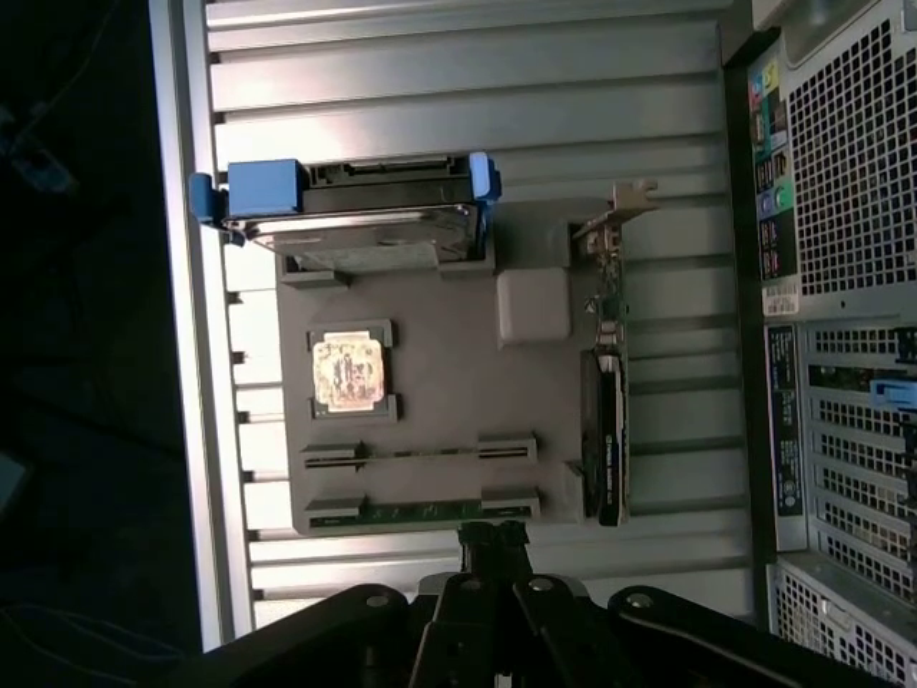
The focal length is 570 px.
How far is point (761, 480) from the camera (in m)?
0.35
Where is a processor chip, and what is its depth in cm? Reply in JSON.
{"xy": [348, 366], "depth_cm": 34.9}
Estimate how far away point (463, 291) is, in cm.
36.0
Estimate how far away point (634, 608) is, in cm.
9.5
